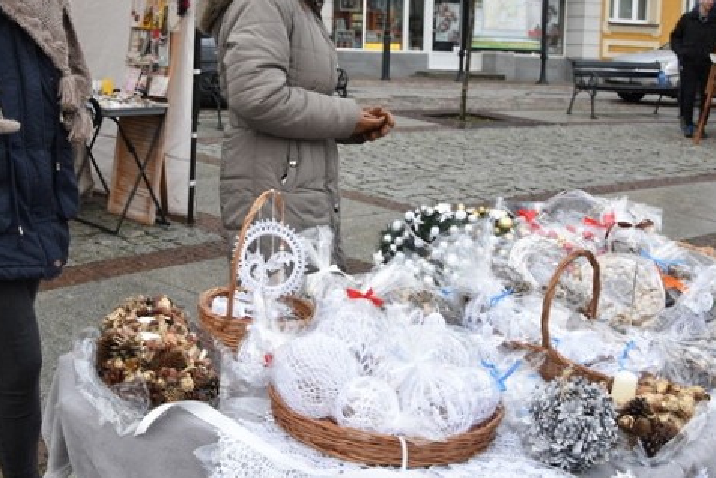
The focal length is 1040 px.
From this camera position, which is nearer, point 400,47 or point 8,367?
point 8,367

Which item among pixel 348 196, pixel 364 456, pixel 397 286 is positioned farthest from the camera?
pixel 348 196

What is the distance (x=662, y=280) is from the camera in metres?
2.92

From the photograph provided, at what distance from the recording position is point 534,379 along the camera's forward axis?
225 centimetres

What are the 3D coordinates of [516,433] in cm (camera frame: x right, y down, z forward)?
(31, 38, 209)

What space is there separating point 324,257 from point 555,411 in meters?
1.04

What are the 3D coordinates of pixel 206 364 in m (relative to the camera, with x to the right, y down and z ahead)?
(-0.33, 0.27, 2.24)

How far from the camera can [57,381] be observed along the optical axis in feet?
8.28

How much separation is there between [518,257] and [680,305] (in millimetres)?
423

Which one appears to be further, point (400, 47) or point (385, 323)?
point (400, 47)

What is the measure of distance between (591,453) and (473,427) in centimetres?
21

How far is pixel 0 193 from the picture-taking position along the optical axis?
227 centimetres

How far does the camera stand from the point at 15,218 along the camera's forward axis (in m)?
2.30

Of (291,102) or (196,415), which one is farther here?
(291,102)

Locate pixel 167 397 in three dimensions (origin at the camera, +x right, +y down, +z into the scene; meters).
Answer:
(-0.40, 0.33, 2.15)

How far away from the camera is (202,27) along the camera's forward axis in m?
3.48

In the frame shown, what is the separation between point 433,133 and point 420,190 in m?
4.27

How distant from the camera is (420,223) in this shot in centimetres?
345

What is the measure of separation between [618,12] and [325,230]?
30842 millimetres

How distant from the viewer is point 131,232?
6.71m

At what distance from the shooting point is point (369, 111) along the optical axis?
3.32 metres

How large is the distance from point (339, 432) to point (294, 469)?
105mm

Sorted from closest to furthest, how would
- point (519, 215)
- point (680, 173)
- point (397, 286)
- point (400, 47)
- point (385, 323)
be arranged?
point (385, 323) < point (397, 286) < point (519, 215) < point (680, 173) < point (400, 47)
